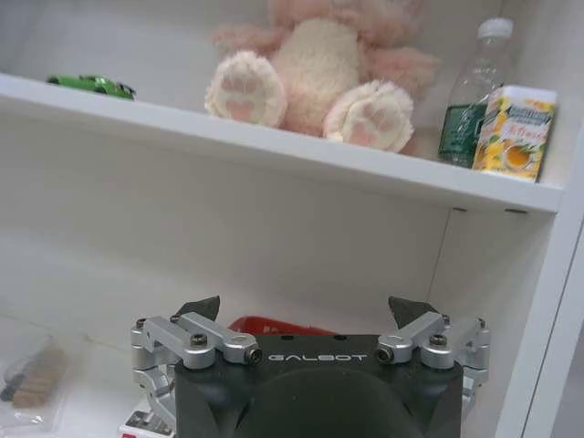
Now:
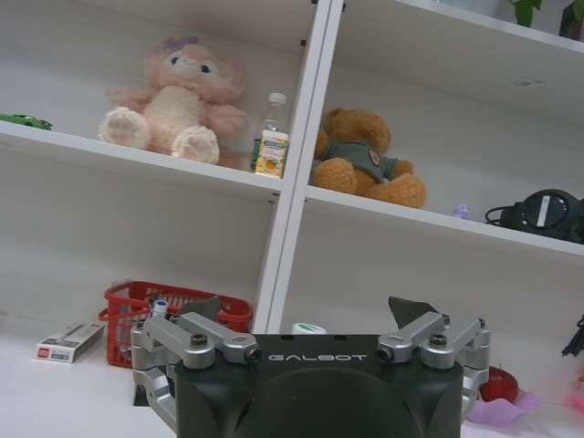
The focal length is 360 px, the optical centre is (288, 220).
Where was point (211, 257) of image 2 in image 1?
[353, 286]
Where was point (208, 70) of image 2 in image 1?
out of view
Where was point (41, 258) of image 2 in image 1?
[129, 274]
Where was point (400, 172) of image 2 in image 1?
out of view
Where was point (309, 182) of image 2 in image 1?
out of view
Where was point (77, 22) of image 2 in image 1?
out of view
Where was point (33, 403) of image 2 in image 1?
out of view
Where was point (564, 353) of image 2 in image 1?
out of view
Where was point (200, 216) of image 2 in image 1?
[339, 225]
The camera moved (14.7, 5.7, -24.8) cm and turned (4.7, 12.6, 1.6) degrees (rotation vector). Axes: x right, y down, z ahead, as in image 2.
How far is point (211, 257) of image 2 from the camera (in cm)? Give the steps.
Match in image 1: (353, 286)
Lens distortion: small
Without the rotation = (353, 286) rotated by (-4.7, -12.6, -1.6) degrees = (276, 315)
Shift in x = 276 - 211 = 65 px
Pixels from centre = 276 - 288 = -12 px
Depth = (focal length * move right - pixels from centre * move ahead) / shift = (360 * 14.7 - (-12) * (-24.8)) / 65 = (5292 - 297.6) / 65 = 4994.4 / 65 = 76.8 cm
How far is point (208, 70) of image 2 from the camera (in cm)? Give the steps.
Match in image 1: out of view, so can't triangulate
Depth: about 66.8 cm
